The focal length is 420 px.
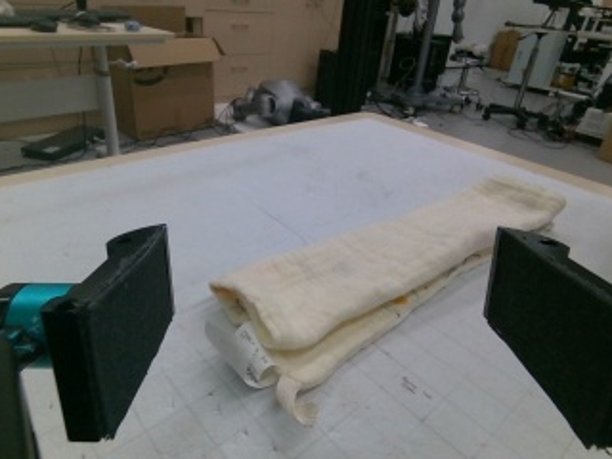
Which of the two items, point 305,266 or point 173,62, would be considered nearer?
point 305,266

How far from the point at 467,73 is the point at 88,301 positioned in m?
4.12

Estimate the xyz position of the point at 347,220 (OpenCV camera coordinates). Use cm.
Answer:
(3.4, -0.7, 34.7)

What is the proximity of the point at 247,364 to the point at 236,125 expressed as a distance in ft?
8.47

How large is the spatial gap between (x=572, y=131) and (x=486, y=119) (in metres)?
0.62

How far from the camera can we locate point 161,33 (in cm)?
144.7

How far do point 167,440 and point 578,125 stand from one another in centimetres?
372.6

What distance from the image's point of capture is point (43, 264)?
0.847 ft

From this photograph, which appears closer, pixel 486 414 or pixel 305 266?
pixel 486 414

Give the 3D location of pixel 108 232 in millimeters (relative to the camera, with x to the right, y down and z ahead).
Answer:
(-146, 2, 297)

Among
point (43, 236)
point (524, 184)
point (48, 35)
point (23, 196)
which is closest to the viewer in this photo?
point (43, 236)

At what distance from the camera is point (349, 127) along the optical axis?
59.0 cm

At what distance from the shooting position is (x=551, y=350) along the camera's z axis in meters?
0.08

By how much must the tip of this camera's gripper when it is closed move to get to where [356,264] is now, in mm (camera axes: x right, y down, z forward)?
(26, 16, 150)

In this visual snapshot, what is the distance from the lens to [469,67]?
3.65 m

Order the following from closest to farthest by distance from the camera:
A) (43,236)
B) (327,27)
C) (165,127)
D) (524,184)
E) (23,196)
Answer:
(43,236)
(23,196)
(524,184)
(165,127)
(327,27)

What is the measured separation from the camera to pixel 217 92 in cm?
285.4

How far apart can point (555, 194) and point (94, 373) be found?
0.39 metres

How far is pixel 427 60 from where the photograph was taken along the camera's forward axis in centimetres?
351.9

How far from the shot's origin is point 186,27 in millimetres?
2528

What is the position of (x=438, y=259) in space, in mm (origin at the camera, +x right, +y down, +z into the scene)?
(83, 19, 263)

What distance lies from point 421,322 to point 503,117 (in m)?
3.82

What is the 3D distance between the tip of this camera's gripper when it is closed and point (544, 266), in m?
0.05

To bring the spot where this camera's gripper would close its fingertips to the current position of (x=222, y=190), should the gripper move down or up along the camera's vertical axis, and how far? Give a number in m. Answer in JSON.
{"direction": "up", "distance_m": 0.042}

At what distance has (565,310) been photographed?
78 mm

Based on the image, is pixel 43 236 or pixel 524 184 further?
pixel 524 184

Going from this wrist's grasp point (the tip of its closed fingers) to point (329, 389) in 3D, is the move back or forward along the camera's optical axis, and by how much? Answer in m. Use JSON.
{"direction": "forward", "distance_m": 0.086}
